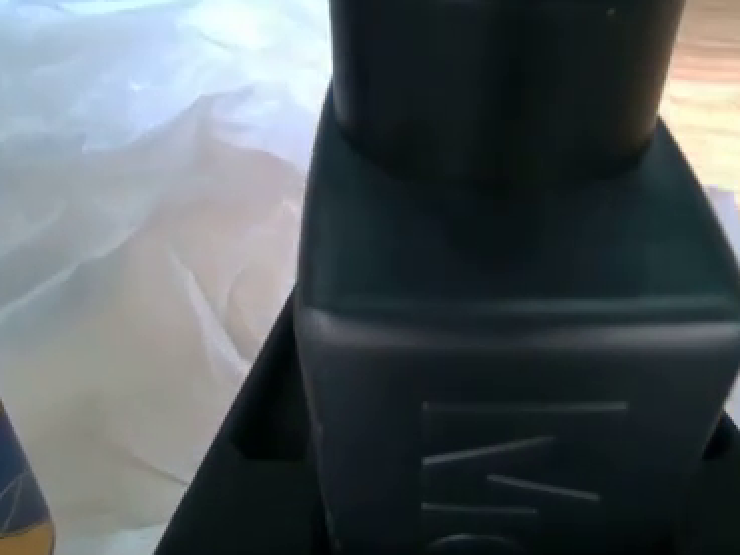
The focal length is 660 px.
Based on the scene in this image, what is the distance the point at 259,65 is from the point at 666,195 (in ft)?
0.529

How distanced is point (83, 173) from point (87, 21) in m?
0.045

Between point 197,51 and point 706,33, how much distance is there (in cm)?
30.9

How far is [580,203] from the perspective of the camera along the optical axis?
0.196ft

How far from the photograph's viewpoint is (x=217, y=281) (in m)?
0.261

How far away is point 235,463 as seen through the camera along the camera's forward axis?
0.077 metres

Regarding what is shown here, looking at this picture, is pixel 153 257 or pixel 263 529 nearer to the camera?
pixel 263 529

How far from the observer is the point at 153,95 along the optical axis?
19.6cm

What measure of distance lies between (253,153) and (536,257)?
0.172 metres

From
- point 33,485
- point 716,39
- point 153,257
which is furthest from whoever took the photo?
point 716,39

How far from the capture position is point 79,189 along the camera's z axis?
0.209 metres

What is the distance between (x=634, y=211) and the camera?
0.059 metres

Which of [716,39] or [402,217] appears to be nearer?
[402,217]

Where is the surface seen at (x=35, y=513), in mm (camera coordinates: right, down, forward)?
(-90, 64, 178)

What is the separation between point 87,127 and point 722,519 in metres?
0.190

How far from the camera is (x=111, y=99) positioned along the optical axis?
0.637 ft

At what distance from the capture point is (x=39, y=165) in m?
0.198

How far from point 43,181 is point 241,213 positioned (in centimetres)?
6.5

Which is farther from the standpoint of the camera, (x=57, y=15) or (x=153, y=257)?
(x=153, y=257)

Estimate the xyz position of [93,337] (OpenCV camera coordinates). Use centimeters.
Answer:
(-9.8, 2.2, 23.7)

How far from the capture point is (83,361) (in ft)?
0.768

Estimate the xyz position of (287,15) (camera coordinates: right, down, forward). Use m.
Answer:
(-0.025, -0.079, 0.200)

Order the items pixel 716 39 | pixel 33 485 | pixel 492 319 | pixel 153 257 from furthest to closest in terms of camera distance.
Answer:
pixel 716 39 → pixel 153 257 → pixel 33 485 → pixel 492 319
